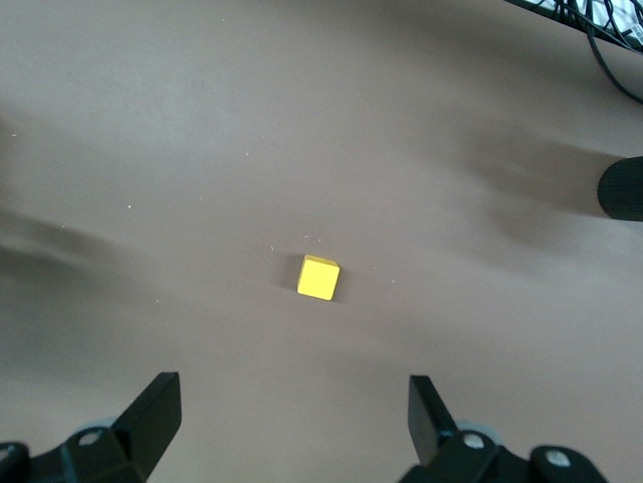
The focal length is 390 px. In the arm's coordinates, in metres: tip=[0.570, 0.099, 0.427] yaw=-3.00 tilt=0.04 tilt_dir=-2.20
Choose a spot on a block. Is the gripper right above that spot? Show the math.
Block: at (318, 277)
Going straight down, the gripper lands at: (306, 262)
Error right in the picture: about 0.017 m
Error up in the picture: about -0.022 m
Picture right, in the arm's axes = (cos(yaw), sin(yaw)) = (cos(-3.00), sin(-3.00)) = (-0.990, -0.141)
Picture up, in the arm's axes = (-sin(yaw), cos(yaw)) = (0.141, -0.990)
Move = error right * picture right + error up * picture up = 0.017 * (-0.990, -0.141) + (-0.022) * (0.141, -0.990) = (-0.020, 0.019) m
Goal = tip + move = (0.570, 0.099) + (-0.020, 0.019) = (0.550, 0.118) m
Distance to move = sqrt((-0.020)^2 + 0.019^2) = 0.028 m
Lined up (within 0.02 m)? 0.028 >= 0.02, so no
